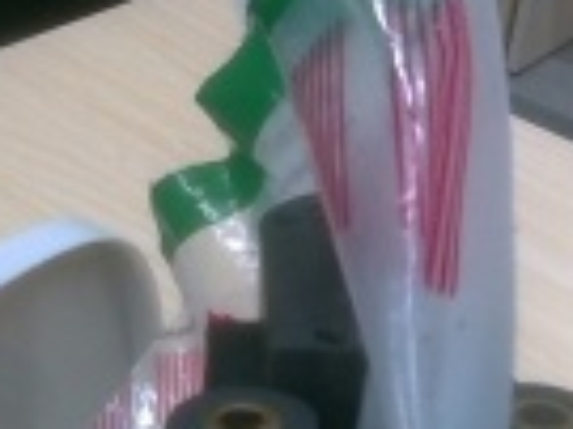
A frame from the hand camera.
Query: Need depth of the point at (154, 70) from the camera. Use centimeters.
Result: approximately 59.9cm
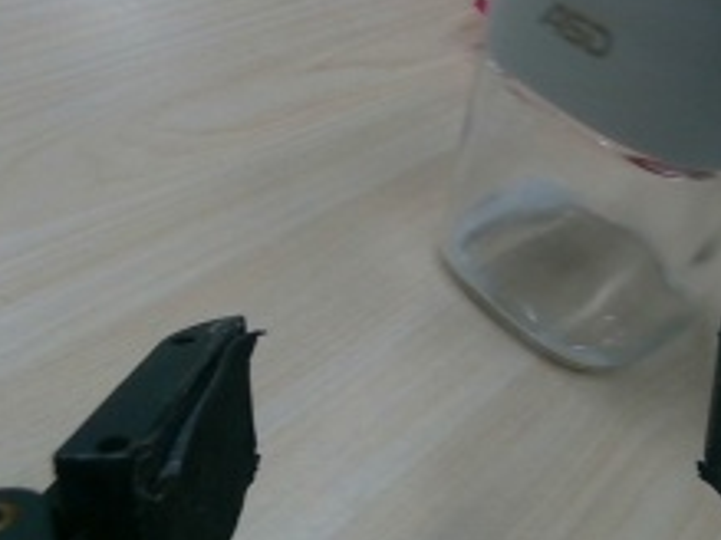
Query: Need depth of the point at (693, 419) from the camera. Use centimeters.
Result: approximately 18.2cm
